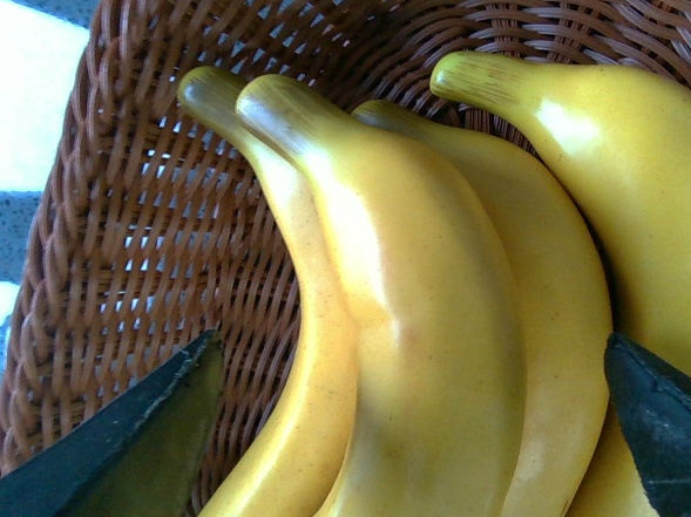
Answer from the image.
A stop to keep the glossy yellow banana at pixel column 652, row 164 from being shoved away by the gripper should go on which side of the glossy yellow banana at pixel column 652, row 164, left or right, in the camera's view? Right
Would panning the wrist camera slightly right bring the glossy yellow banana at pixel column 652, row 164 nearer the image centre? Yes
